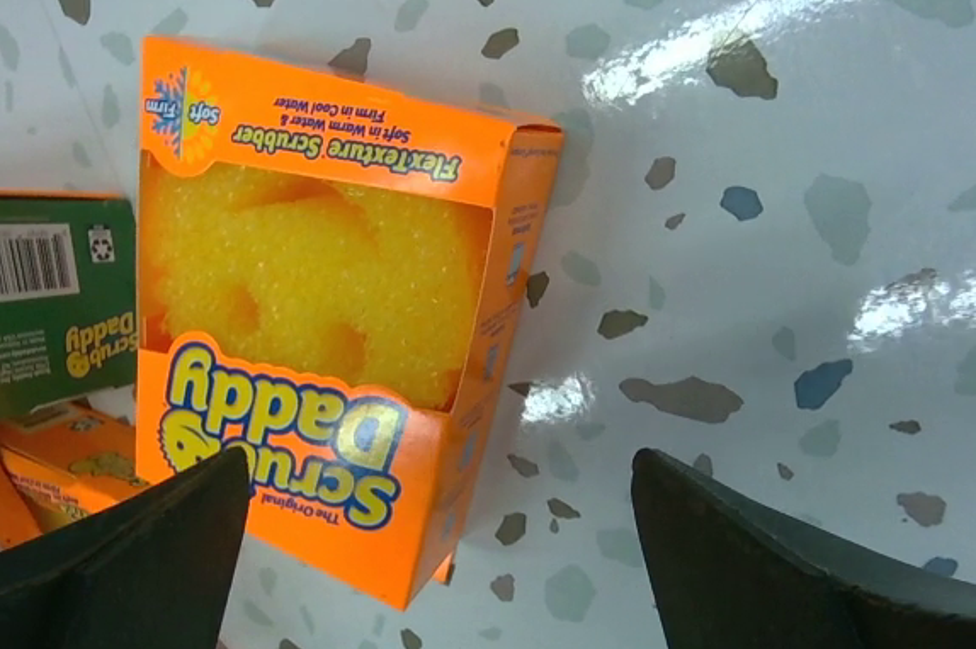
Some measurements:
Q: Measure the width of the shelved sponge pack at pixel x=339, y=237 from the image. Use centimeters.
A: 10.7 cm.
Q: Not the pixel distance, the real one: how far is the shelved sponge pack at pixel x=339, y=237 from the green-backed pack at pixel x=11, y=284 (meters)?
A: 0.112 m.
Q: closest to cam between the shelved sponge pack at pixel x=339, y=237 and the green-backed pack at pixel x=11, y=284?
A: The shelved sponge pack.
